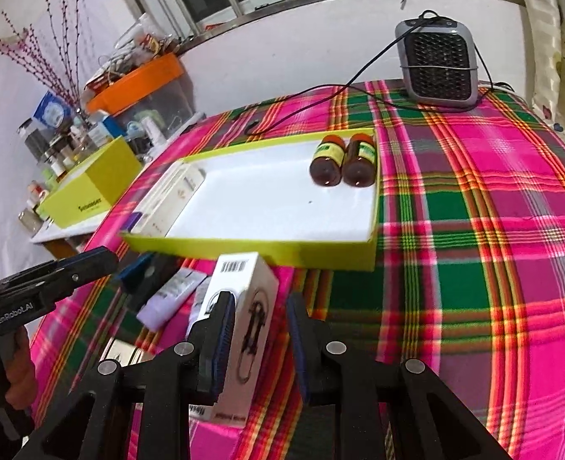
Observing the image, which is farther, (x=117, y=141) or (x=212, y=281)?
(x=117, y=141)

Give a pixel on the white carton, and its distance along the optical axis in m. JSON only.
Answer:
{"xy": [242, 320], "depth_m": 0.137}

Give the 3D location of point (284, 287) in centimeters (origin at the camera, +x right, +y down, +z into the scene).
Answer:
(0.2, 4.2, 19.0)

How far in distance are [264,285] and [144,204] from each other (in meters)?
0.21

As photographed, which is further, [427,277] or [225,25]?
[225,25]

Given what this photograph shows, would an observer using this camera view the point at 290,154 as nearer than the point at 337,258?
No

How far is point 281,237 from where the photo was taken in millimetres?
223

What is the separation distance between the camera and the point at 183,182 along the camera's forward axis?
12.22 inches

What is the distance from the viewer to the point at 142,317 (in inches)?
7.08

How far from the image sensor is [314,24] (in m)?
0.50

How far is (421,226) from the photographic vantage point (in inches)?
7.26

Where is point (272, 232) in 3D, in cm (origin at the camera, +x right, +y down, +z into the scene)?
(-0.9, 0.2, 23.0)

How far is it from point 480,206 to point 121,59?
0.74 m

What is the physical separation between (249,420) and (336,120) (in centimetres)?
37.0

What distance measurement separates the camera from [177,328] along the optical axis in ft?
0.63

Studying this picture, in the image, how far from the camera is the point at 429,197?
201mm

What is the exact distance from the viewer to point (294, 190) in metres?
0.26

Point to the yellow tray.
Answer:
(248, 248)

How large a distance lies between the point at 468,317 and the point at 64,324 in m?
0.44
